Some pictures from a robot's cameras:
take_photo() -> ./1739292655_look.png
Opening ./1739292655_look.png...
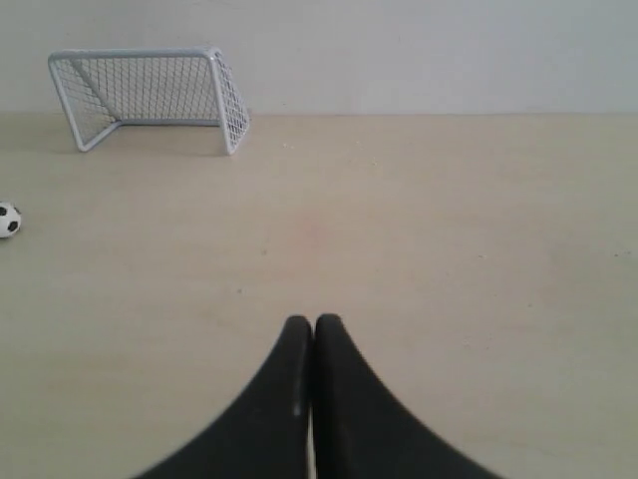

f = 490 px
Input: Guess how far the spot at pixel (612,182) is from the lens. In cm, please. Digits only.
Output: 48.6
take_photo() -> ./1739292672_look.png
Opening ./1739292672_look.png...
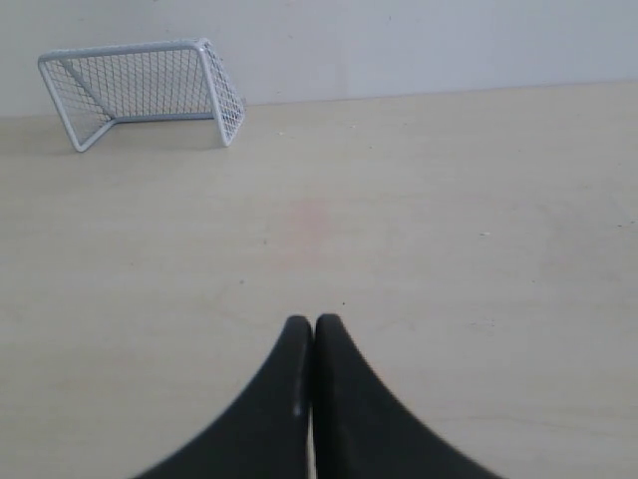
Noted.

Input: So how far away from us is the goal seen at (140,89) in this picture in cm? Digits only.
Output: 65.0
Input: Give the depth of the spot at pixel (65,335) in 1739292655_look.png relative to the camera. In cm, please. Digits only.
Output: 36.9
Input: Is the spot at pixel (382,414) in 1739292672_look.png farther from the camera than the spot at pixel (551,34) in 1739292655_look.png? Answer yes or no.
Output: no
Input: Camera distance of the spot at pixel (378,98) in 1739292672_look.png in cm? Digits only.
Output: 64.2
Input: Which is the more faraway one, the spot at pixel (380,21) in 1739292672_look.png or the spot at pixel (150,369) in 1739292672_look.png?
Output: spot at pixel (380,21) in 1739292672_look.png
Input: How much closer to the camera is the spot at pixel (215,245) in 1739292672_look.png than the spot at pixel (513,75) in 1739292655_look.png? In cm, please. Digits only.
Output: 15.9
